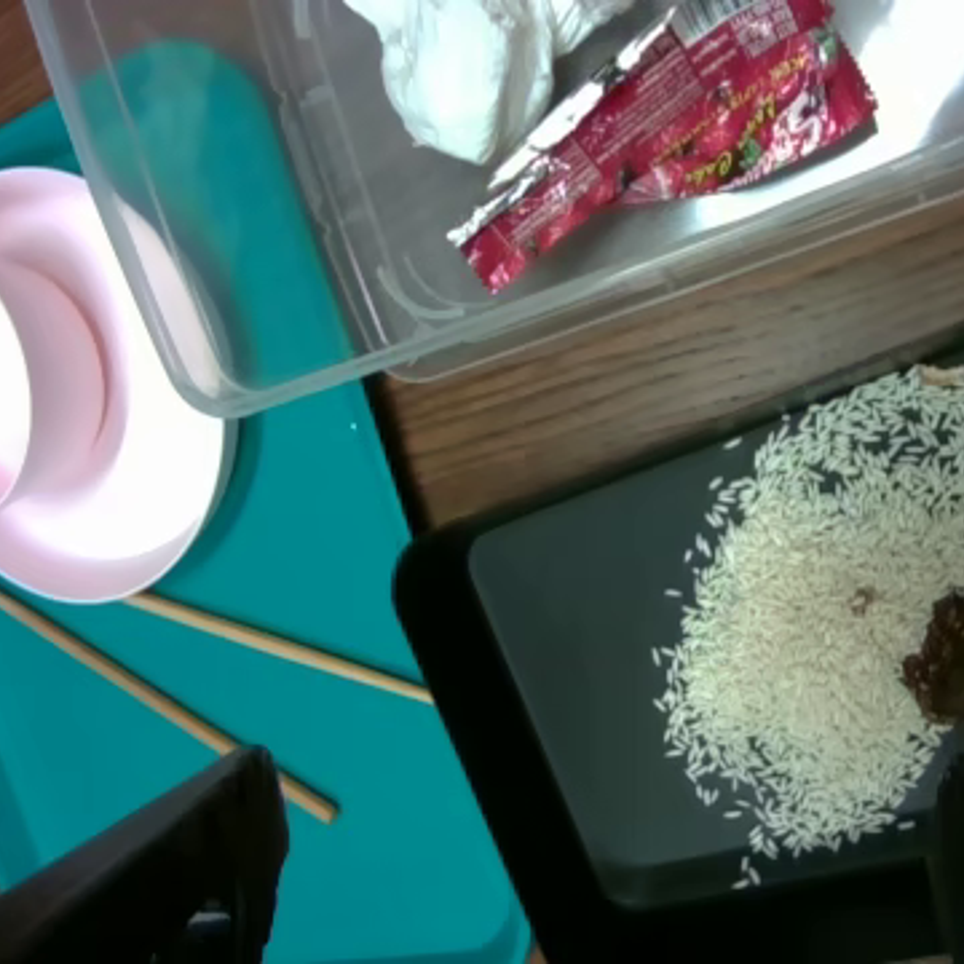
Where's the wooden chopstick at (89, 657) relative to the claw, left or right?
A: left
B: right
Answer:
A
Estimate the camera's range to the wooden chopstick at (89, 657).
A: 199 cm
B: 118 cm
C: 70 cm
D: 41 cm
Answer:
D
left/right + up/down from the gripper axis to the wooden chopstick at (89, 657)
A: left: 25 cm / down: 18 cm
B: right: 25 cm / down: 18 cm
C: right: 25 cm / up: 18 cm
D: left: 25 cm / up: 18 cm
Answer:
A
